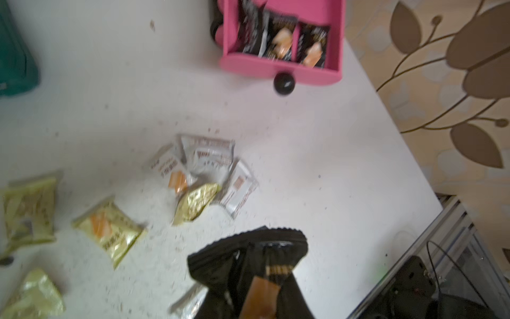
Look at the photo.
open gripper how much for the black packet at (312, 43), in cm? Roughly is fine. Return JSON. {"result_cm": 4}
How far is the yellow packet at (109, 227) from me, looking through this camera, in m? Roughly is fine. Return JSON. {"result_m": 0.23}
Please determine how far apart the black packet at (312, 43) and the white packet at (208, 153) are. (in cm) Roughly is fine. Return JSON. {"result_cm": 22}
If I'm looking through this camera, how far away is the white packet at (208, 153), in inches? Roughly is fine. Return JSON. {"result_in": 11}
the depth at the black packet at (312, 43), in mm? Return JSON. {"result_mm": 257}
